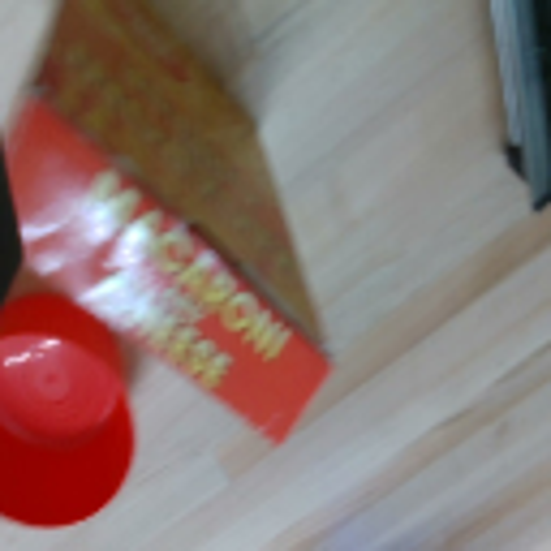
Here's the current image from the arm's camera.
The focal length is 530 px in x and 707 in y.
which is nearer, the packet @ (182, 247) or the spot at pixel (372, 182)
Answer 'NOT_FOUND' if you can't see it.
The packet @ (182, 247), it seems.
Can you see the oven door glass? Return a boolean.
false
Find the red bowl and give the pixel. Answer 'NOT_FOUND' if you can't see it.
(53, 411)
